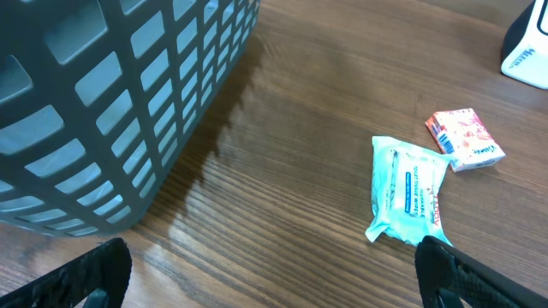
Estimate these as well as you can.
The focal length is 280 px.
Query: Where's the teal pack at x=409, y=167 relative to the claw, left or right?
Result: I'm going with right.
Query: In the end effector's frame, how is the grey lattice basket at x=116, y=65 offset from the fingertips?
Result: It's 71 millimeters left, 53 millimeters up and 60 millimeters forward in the gripper's frame.
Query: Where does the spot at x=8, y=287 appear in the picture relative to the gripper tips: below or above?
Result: The spot at x=8, y=287 appears below the gripper tips in the picture.
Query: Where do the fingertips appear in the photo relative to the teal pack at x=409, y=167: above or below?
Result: The fingertips appear below the teal pack at x=409, y=167 in the photo.
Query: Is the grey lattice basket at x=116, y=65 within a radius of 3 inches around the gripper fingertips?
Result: nope
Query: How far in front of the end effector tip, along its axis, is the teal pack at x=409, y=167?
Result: Approx. 174 millimeters.
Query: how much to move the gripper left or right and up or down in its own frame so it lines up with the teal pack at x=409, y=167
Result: In the gripper's frame, pointing the fingers straight at the teal pack at x=409, y=167 calls for a shift of 136 millimeters right and 62 millimeters down.
